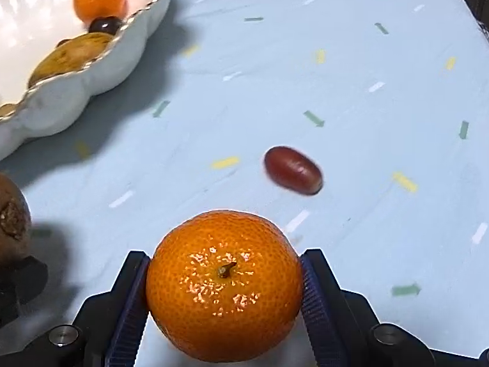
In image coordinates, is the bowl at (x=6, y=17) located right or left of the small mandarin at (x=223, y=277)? left
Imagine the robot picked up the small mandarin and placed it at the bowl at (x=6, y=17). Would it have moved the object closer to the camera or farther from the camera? farther
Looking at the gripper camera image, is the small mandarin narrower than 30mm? no
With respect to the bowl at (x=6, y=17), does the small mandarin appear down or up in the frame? down
